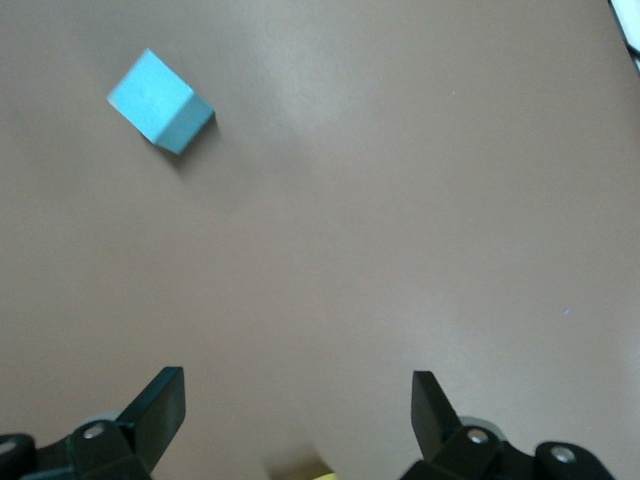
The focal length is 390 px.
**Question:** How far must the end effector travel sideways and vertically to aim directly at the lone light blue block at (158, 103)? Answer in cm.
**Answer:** 14.0 centimeters to the left; 17.3 centimeters up

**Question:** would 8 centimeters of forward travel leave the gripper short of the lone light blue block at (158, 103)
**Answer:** Yep

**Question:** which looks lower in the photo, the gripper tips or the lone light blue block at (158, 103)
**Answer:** The gripper tips

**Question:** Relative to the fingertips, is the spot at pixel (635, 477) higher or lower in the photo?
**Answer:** Lower

